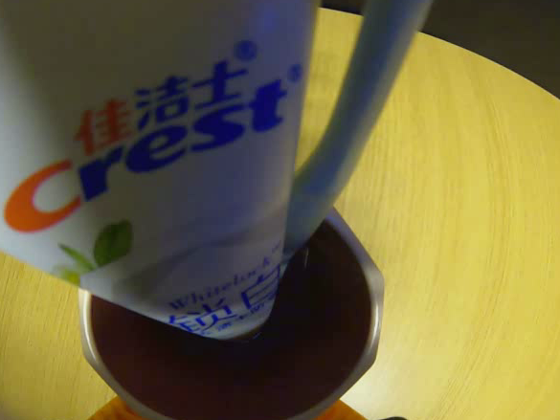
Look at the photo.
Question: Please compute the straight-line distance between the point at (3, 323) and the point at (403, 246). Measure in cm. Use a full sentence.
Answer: The distance of the point at (3, 323) from the point at (403, 246) is about 34.9 cm.

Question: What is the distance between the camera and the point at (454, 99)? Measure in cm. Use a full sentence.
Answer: Seen from the camera, the point at (454, 99) lies at a depth of 24.6 cm.

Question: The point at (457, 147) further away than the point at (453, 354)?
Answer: Yes.

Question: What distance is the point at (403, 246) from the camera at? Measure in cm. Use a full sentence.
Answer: Looking through the camera, the point at (403, 246) is about 20.8 cm away.

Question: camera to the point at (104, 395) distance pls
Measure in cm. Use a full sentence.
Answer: The distance between the camera and the point at (104, 395) comes out to 16.7 cm.

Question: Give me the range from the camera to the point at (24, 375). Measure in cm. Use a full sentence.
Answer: The point at (24, 375) lies at roughly 16.4 cm from the camera.

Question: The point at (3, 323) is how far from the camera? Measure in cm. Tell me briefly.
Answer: The point at (3, 323) is at a depth of 17.6 cm.

